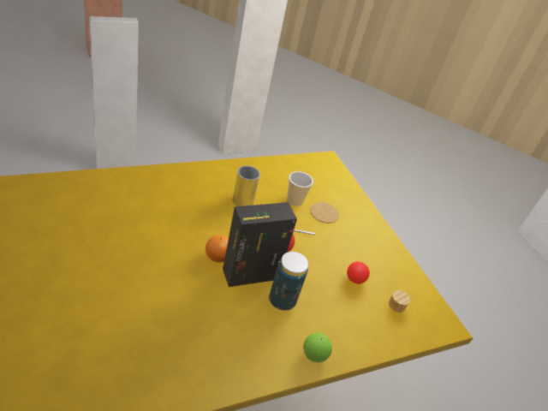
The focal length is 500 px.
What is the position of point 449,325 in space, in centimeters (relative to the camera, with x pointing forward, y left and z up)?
(137.3, -47.9, -32.8)

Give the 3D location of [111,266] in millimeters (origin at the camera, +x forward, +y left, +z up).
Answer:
(1301, 419, -158)

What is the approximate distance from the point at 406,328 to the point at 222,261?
1.711 ft

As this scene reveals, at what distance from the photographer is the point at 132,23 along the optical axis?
82.19 inches

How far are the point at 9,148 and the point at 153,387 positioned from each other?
6.275ft

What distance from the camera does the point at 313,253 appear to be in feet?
4.861

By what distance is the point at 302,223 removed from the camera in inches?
61.86

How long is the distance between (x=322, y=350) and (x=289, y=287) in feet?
0.553

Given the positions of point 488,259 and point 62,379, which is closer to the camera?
point 62,379

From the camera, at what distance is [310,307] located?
1.326 m

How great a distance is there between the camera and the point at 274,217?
121.7 cm

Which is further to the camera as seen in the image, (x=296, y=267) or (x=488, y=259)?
(x=488, y=259)

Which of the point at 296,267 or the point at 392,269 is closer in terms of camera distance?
the point at 296,267

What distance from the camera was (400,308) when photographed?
1.363 meters

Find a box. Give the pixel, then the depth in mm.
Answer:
(258,242), 1240 mm

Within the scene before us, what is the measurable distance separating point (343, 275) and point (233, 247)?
364mm

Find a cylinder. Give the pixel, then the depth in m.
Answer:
(399,300), 1.359 m

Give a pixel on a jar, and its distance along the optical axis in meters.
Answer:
(288, 281), 1.222 meters

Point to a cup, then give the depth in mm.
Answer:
[298,192], 1578 mm

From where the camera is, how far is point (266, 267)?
1.320m

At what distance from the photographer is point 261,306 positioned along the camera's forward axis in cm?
130.0
